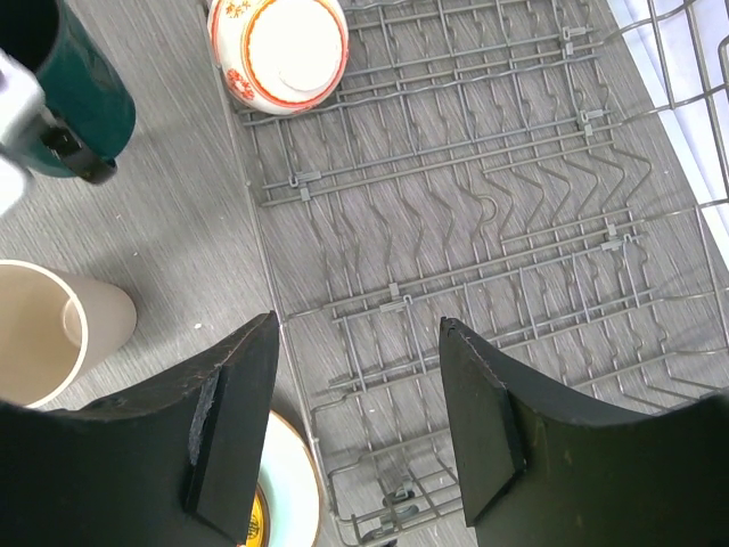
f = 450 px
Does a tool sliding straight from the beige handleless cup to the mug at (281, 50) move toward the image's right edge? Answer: yes
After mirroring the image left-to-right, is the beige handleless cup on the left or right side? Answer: right
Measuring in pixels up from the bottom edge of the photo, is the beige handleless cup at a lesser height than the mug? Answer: yes
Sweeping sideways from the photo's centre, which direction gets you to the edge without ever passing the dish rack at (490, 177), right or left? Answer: left
